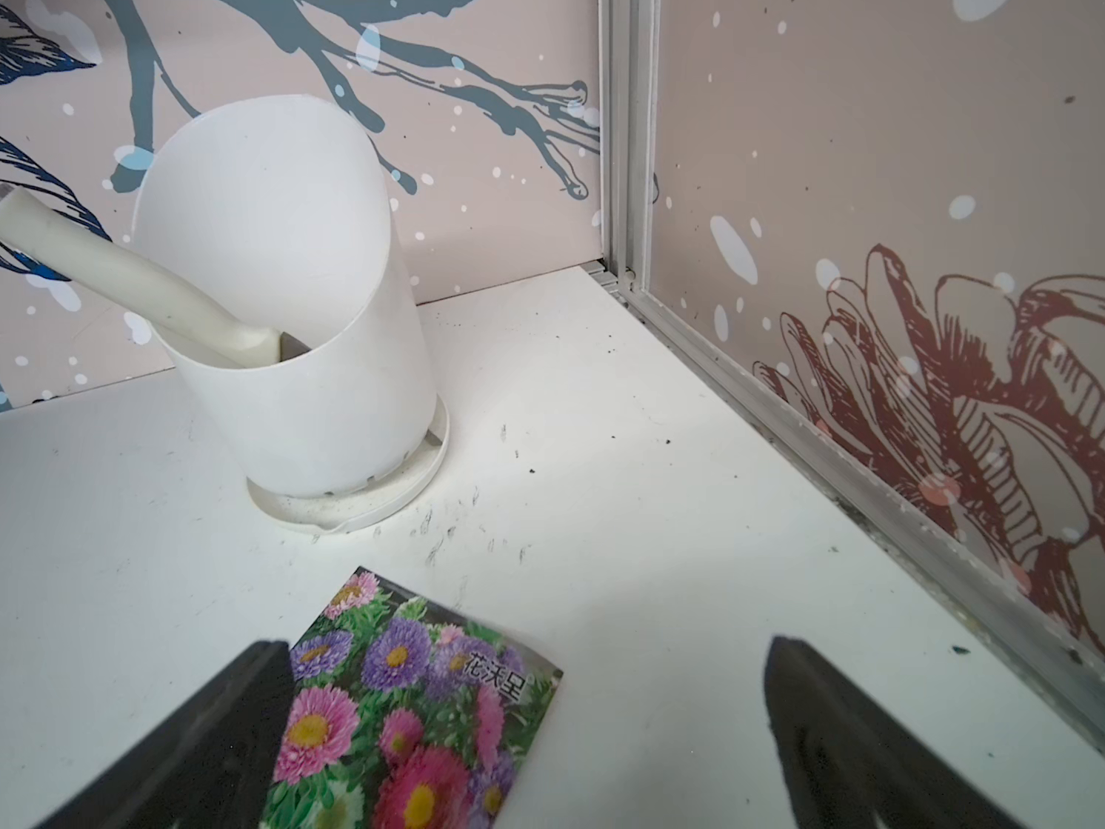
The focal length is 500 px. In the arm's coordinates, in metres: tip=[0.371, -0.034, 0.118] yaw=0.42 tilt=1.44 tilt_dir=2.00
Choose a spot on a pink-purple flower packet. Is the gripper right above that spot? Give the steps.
Pink-purple flower packet: at (409, 710)
Going straight down, the gripper lands: below the image
Offset right in the image ≈ -0.052 m
Offset up in the image ≈ 0.044 m
Image right, in the arm's axes = (cos(yaw), sin(yaw)) = (cos(0.42), sin(0.42)) = (0.913, 0.408)
Image up, in the arm's axes = (-sin(yaw), cos(yaw)) = (-0.408, 0.913)
Move = offset right × image right + offset up × image up = -0.052 × (0.913, 0.408) + 0.044 × (-0.408, 0.913) = (-0.065, 0.019) m
Target = tip + move = (0.371, -0.034) + (-0.065, 0.019) = (0.306, -0.015) m
Length of the move = √((-0.065)² + 0.019²) = 0.068 m
Lined up (within 0.02 m)? 0.068 ≥ 0.02, so no
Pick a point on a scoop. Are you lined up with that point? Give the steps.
Scoop: at (139, 281)
Going straight down, the gripper lands: below the image
Offset right in the image ≈ -0.154 m
Offset up in the image ≈ 0.135 m
Image right, in the arm's axes = (cos(yaw), sin(yaw)) = (cos(0.42), sin(0.42)) = (0.913, 0.408)
Image up, in the arm's axes = (-sin(yaw), cos(yaw)) = (-0.408, 0.913)
Move = offset right × image right + offset up × image up = -0.154 × (0.913, 0.408) + 0.135 × (-0.408, 0.913) = (-0.196, 0.060) m
Target = tip + move = (0.371, -0.034) + (-0.196, 0.060) = (0.175, 0.026) m
Length of the move = √((-0.196)² + 0.060²) = 0.205 m
Lined up (within 0.02 m)? 0.205 ≥ 0.02, so no
